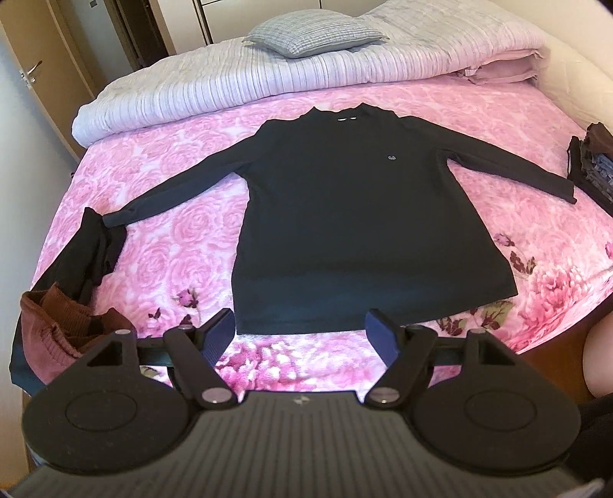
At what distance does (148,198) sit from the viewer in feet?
2.15

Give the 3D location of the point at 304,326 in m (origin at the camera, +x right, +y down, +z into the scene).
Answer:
(0.002, 0.120, 0.447)

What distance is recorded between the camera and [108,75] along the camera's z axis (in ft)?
7.68

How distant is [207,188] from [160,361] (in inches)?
25.16

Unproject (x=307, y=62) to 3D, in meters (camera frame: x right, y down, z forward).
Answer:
(0.016, -0.610, 0.790)

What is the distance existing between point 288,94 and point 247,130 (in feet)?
0.72

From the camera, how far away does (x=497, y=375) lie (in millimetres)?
61

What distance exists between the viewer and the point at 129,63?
2320 millimetres

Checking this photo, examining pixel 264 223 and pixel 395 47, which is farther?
pixel 395 47

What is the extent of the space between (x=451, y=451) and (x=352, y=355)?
401mm

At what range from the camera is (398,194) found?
57.6cm

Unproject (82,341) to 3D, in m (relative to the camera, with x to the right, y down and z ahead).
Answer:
(-0.376, 0.156, 0.368)

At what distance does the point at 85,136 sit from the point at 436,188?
1.28 metres

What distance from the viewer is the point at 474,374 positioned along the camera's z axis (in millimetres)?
64

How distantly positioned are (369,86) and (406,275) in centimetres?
71.1

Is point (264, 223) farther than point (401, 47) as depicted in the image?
No

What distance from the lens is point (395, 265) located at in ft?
1.59

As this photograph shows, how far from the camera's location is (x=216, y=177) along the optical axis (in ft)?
2.19

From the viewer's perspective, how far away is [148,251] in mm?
587

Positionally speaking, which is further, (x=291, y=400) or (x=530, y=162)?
(x=530, y=162)

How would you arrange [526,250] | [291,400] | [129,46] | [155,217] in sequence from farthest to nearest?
[129,46]
[155,217]
[526,250]
[291,400]

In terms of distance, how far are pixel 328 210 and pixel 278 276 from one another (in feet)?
0.56

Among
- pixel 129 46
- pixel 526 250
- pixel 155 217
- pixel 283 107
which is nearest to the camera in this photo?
pixel 526 250
